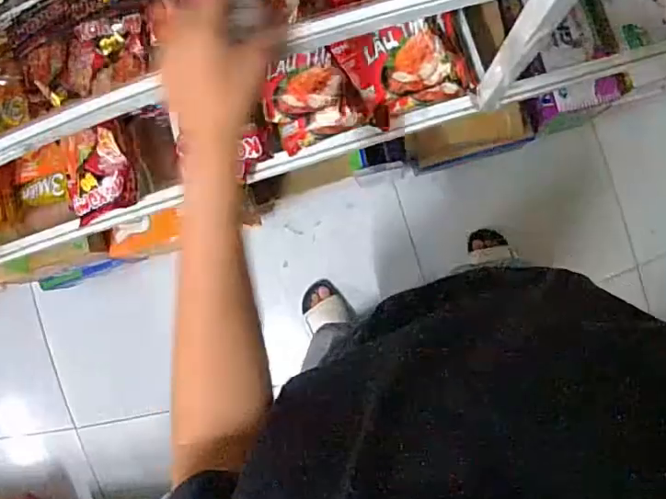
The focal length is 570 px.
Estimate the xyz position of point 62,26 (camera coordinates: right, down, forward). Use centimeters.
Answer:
(-38.9, -29.0, 68.0)

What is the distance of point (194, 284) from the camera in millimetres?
366

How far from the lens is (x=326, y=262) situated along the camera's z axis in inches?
49.46

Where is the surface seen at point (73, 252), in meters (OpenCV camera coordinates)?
(-0.462, 0.018, 0.931)

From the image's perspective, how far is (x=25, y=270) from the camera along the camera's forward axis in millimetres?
913

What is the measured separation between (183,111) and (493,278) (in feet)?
0.806

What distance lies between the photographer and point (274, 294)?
1289mm

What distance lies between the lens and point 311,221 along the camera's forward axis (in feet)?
4.111

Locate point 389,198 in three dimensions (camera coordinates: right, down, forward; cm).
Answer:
(12.2, -11.1, 121.9)

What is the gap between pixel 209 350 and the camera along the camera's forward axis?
1.184 feet

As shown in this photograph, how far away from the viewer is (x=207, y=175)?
366 mm

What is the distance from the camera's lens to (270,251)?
125.2 cm

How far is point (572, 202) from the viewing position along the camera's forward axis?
1248 mm
